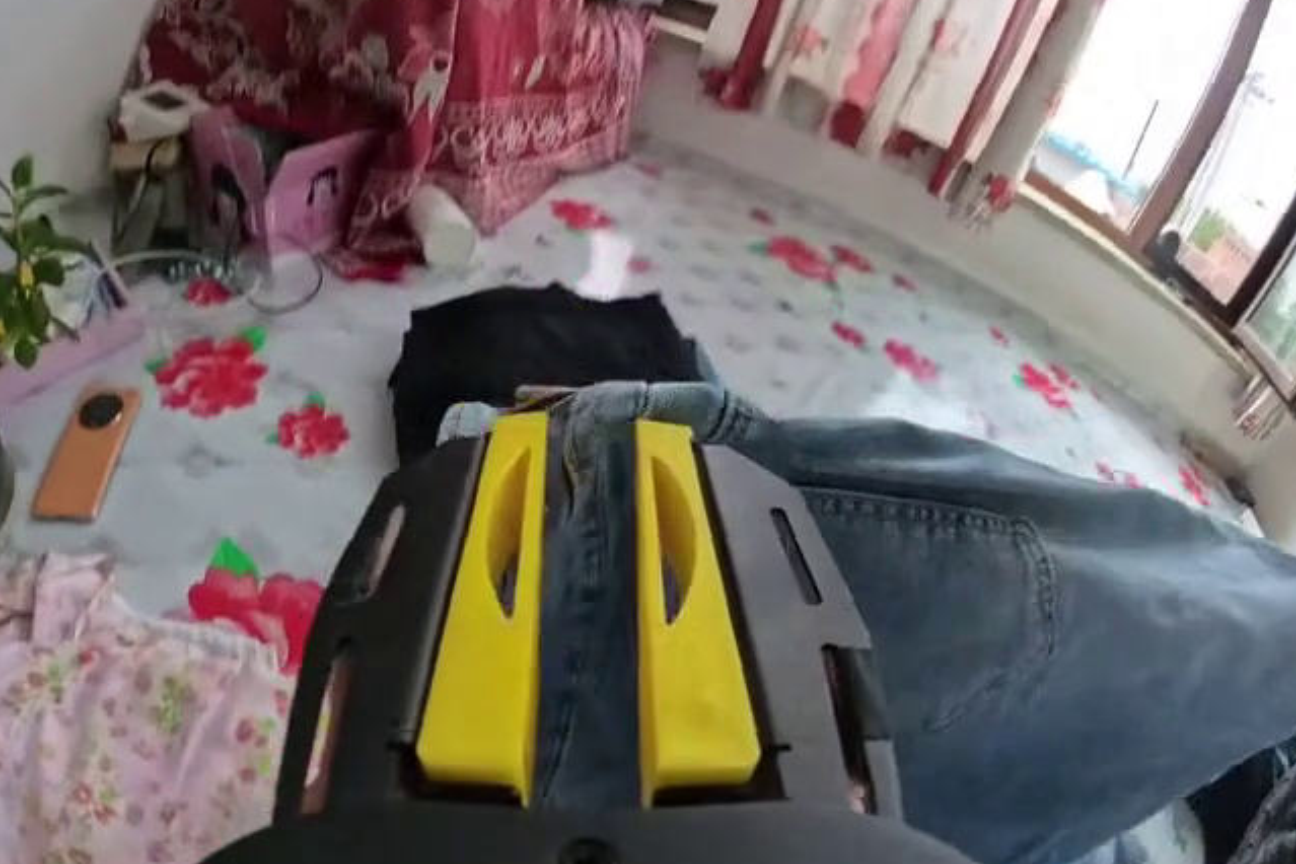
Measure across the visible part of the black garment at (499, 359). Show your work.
True size ≈ 52.0 cm
Edge pixels: (392, 390), (667, 313)
Apparent size = sqrt((667 - 392)^2 + (390 - 313)^2) = 286 px
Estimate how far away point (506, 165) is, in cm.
147.9
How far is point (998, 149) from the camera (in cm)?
184.8
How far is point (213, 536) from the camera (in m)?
0.692
